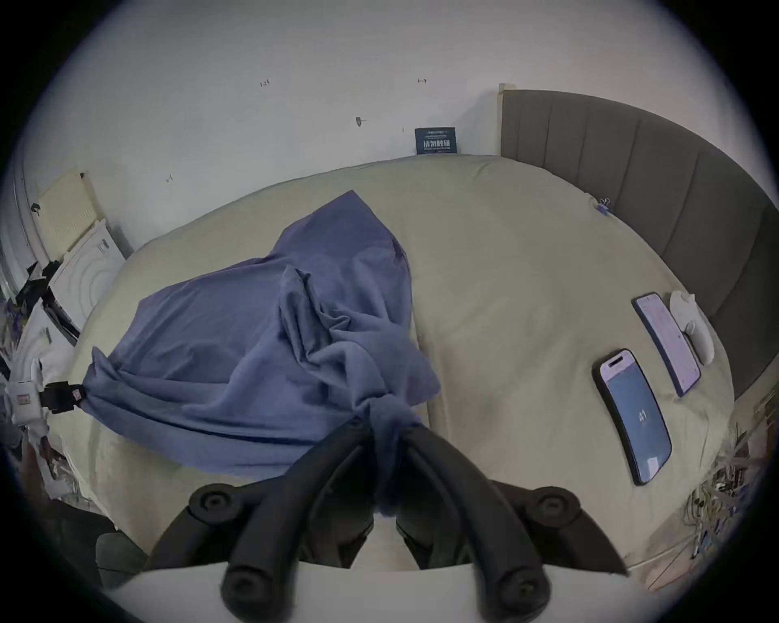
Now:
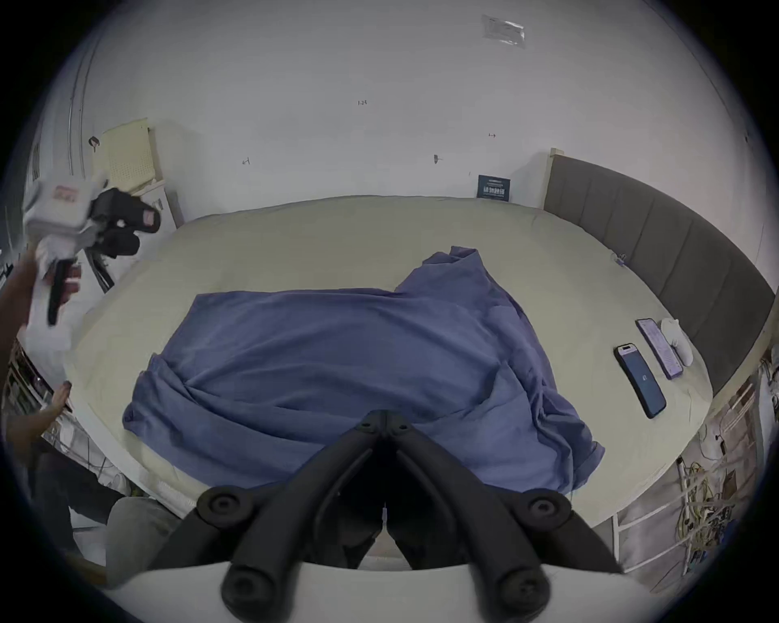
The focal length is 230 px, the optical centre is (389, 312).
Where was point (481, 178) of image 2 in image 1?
[418, 132]
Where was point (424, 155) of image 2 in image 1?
[345, 122]
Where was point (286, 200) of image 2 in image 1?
[214, 206]
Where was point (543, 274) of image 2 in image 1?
[473, 244]
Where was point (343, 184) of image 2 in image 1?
[264, 175]
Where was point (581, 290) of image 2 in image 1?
[538, 262]
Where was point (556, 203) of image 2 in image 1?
[514, 146]
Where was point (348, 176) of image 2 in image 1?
[267, 165]
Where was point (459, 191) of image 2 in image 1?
[394, 152]
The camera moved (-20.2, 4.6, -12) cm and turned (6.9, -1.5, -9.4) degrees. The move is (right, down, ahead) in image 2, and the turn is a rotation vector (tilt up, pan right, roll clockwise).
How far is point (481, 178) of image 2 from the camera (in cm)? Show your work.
Match in image 1: (418, 132)
Lens distortion: too large to triangulate
Depth ≈ 96.3 cm
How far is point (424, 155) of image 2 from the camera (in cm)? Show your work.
Match in image 1: (345, 122)
Lens distortion: too large to triangulate
Depth ≈ 91.3 cm
